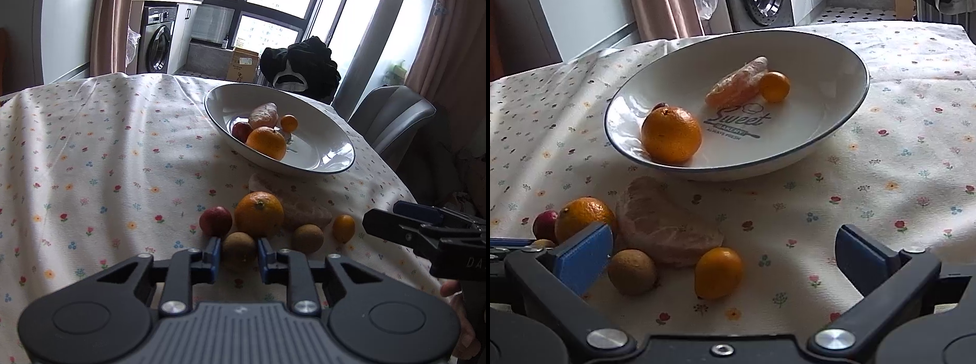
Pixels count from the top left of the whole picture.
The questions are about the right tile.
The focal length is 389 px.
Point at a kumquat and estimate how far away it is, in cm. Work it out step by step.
Location: (719, 273)
Endpoints: (694, 273), (742, 273)
Size in the image = 742 - 694 = 48 px
True size: about 2.4 cm
Distance = focal length * true size / size in the image = 389 * 2.4 / 48 = 19.4 cm
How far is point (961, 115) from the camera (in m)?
0.26
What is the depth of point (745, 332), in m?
0.17
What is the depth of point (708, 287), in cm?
18.1
